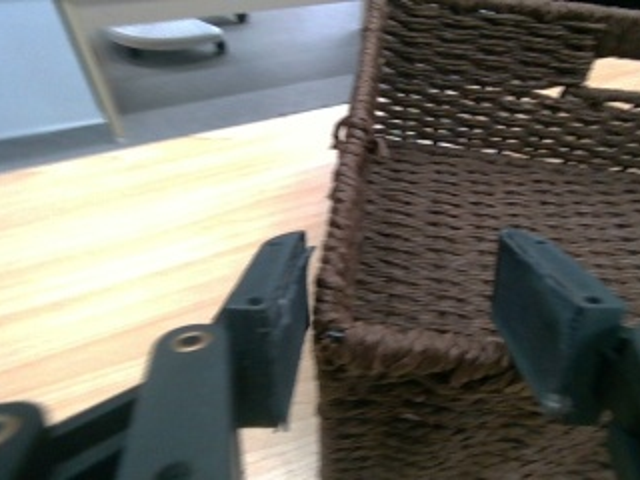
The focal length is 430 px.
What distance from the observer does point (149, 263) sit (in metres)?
0.269

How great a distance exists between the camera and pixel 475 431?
0.405ft

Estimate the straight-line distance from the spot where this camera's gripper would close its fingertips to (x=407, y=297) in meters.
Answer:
0.122

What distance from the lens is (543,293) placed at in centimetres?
7.7

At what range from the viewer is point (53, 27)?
1.129m

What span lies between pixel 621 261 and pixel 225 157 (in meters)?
0.285

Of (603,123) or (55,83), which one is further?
(55,83)

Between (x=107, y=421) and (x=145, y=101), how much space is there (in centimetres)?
159.6

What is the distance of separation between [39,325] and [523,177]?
0.311 metres

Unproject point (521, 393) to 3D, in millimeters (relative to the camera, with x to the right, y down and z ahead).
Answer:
(46, 35, 96)

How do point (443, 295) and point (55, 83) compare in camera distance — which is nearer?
point (443, 295)

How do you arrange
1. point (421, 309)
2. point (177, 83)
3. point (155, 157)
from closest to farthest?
point (421, 309)
point (155, 157)
point (177, 83)

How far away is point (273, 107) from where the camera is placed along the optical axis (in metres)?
1.473

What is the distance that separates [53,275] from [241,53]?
1.687m

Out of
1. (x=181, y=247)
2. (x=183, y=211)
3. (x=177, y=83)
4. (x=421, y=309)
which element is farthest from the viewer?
(x=177, y=83)

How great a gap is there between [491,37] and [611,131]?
114 millimetres

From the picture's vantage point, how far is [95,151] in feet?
4.208

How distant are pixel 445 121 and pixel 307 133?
0.119 metres

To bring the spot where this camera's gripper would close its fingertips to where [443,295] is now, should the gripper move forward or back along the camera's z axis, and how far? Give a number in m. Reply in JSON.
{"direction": "forward", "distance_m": 0.119}

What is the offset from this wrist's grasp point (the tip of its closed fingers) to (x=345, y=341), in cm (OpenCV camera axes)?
(-1.4, 1.5, -1.9)

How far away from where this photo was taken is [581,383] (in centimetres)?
7.0

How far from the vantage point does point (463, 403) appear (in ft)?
0.341

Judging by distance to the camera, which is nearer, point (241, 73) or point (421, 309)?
point (421, 309)

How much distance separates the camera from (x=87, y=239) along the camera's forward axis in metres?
0.281

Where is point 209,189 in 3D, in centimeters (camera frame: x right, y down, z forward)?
(-7.8, -3.6, 31.6)

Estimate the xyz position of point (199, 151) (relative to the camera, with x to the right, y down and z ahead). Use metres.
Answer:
(-0.094, -0.070, 0.347)

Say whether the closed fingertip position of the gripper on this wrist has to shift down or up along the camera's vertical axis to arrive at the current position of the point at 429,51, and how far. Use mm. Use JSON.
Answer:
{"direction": "up", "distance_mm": 131}
